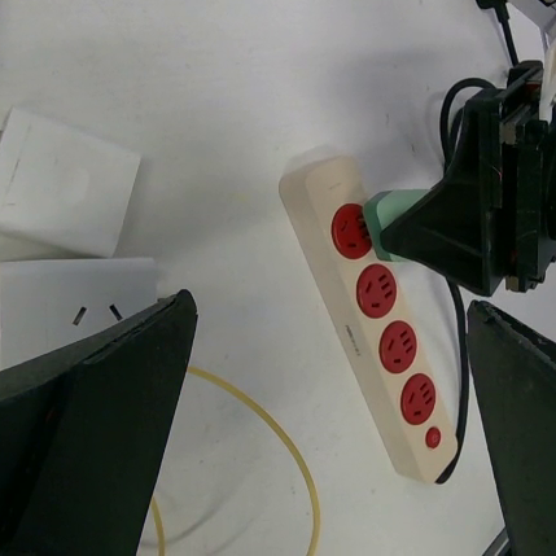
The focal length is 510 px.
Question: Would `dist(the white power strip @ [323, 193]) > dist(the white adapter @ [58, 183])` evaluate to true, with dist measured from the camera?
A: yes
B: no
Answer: A: yes

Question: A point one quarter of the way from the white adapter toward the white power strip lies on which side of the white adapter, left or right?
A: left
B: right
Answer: B: right

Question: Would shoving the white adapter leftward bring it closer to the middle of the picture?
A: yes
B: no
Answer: B: no

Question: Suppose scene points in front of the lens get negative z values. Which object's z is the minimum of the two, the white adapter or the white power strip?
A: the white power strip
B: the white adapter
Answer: A: the white power strip

